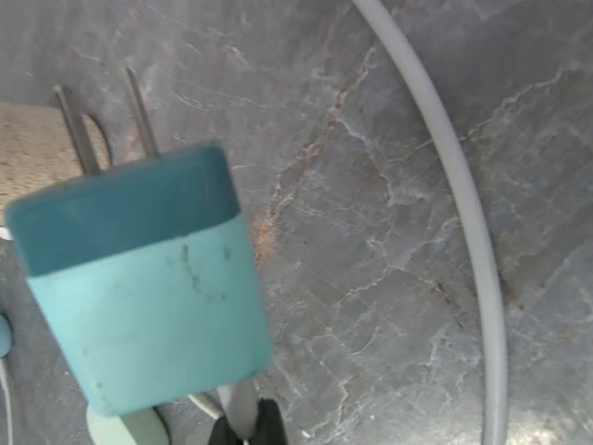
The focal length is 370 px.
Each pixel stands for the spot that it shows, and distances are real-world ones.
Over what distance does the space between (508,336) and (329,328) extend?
0.237 ft

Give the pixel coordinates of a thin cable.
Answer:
(241,400)

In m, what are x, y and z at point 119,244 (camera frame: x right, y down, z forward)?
(-0.029, 0.003, 0.057)

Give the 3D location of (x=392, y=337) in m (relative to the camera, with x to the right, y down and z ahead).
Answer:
(0.041, 0.047, 0.163)

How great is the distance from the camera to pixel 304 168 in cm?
18.6

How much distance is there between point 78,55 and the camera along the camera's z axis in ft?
0.858

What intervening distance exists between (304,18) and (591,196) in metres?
0.143

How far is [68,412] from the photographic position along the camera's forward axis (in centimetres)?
26.9

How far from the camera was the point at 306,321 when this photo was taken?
0.183 m

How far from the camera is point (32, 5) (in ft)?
0.969

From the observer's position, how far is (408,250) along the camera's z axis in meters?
0.162

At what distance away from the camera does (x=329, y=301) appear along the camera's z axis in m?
0.177

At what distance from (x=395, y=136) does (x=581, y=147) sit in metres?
0.065

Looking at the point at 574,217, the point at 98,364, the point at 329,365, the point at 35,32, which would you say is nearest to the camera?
the point at 98,364

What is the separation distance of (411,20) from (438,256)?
9.6 cm

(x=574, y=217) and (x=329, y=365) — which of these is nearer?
(x=574, y=217)

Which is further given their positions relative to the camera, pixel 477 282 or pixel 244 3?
pixel 244 3

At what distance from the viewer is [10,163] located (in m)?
0.177
